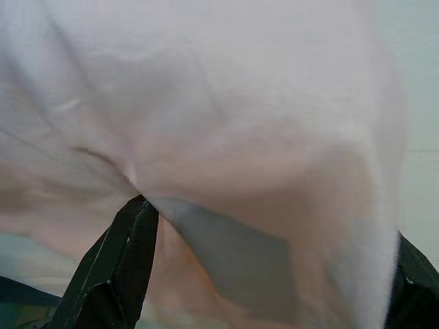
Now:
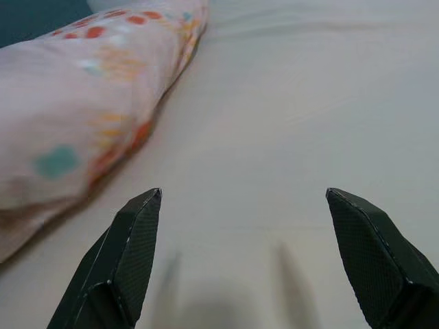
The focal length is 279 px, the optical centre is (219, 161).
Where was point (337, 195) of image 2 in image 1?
on the gripper
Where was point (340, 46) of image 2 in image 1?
out of view
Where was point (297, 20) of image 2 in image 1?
out of view
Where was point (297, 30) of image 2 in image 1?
out of view
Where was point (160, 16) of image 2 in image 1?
out of view
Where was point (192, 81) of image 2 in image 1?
out of view
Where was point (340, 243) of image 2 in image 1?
on the gripper
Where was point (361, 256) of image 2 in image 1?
on the gripper
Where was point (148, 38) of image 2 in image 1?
out of view
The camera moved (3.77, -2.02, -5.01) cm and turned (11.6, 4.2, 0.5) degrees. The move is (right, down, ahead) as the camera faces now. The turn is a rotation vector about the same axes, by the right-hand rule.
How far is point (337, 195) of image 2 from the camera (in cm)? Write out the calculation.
Match in image 1: it moves with the camera, so can't triangulate
Depth by eye ~ 10.2 cm
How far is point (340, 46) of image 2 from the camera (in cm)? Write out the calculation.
Match in image 1: out of view, so can't triangulate
Depth by eye ~ 39.9 cm
